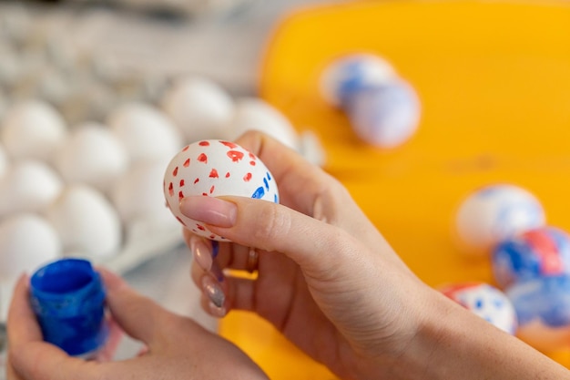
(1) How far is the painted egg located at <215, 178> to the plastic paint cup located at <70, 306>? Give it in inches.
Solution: 4
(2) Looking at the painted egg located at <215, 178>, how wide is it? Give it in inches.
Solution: 2
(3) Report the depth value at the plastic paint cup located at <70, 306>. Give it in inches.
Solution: 20
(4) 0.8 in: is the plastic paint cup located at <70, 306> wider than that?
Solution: Yes
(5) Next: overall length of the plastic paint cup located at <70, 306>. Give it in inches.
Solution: 2
